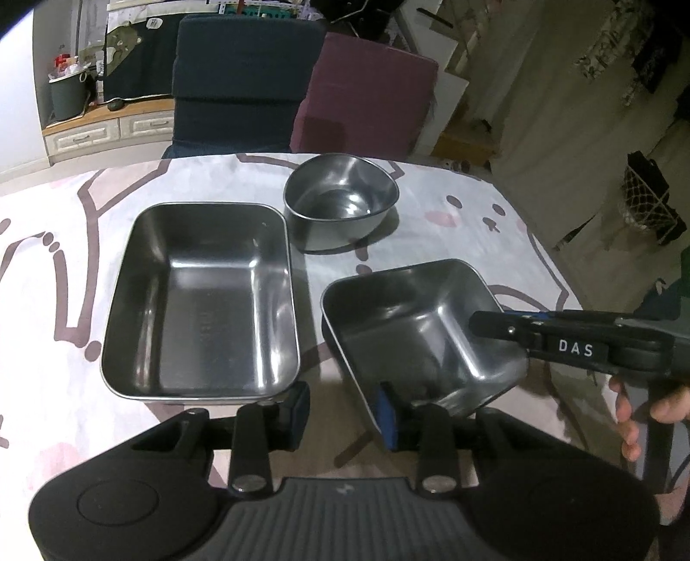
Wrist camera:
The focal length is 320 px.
which nearer the round bowl at (341, 201) vs the larger dish at (199, 302) = The larger dish
the surface at (326, 483) z distance from camera = 2.4 inches
depth of the surface at (418, 154) = 85.4 inches
camera-to-surface at (514, 376) distance = 8.0 inches
the surface at (560, 321) camera depth = 5.9 inches
closer one (the surface at (404, 175), the surface at (146, 319)) = The surface at (146, 319)
depth reading for the surface at (230, 152) = 33.2 inches
